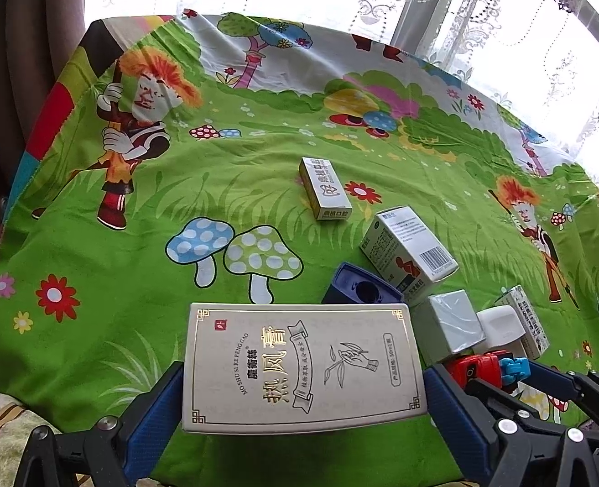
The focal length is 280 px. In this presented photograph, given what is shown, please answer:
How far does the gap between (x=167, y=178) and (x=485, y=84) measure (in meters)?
0.645

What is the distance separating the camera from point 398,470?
0.123 m

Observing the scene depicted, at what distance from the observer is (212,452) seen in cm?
11.5

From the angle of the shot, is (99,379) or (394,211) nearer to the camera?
(99,379)

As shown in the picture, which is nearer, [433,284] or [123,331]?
[123,331]

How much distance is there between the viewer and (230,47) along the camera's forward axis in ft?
1.202

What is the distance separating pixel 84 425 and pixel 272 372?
0.121m

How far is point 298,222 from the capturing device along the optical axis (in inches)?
9.36

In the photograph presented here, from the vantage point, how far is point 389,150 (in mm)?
376

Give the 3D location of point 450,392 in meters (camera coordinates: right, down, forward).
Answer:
(0.054, 0.051, 0.079)

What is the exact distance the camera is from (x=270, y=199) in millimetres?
250

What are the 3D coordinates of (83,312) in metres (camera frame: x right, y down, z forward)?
(-0.137, 0.037, 0.135)

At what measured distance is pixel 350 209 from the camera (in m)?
0.240

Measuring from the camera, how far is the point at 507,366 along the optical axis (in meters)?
0.137

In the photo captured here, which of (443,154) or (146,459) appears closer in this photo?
(146,459)

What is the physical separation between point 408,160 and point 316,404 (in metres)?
0.365

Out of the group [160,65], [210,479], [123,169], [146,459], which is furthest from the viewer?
[160,65]

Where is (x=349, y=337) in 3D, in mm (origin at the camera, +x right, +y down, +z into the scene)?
(20, 37, 106)

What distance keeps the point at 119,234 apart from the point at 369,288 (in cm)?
18.8

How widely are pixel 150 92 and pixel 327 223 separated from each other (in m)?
0.251

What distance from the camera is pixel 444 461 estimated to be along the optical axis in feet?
0.421

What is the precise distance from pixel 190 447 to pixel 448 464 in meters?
0.169

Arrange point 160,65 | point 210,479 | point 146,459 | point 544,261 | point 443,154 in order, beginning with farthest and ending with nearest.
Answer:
point 443,154 → point 544,261 → point 160,65 → point 210,479 → point 146,459
